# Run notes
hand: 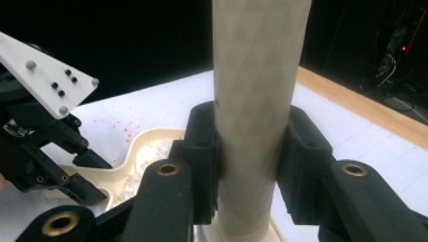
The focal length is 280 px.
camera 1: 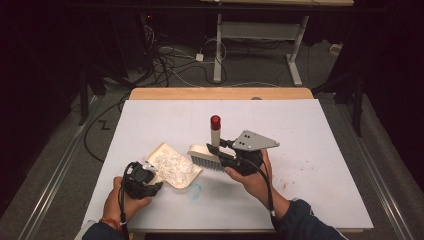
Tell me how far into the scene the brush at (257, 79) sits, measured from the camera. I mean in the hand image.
7.1 cm
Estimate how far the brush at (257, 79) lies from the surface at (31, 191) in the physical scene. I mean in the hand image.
31.1 cm
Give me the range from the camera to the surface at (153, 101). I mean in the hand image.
44.7 cm
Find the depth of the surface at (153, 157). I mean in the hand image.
33.5 cm
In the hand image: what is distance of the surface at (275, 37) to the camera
6.6 cm
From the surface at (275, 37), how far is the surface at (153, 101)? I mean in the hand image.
39.7 cm
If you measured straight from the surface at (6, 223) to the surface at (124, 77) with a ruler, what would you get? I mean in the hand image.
67.2 cm
